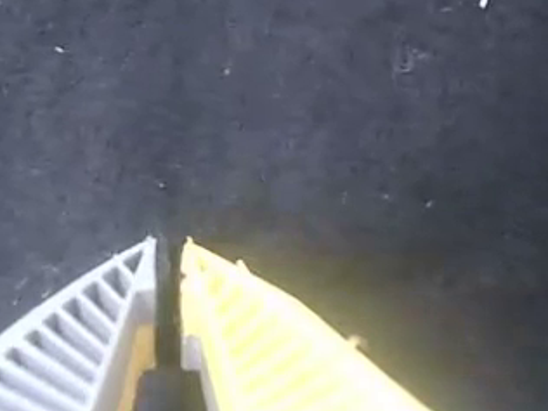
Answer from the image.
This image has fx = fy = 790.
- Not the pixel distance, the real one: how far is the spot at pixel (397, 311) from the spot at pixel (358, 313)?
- 0.7 cm
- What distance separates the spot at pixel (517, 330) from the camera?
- 13.9 cm
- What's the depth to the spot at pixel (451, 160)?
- 13.9 cm
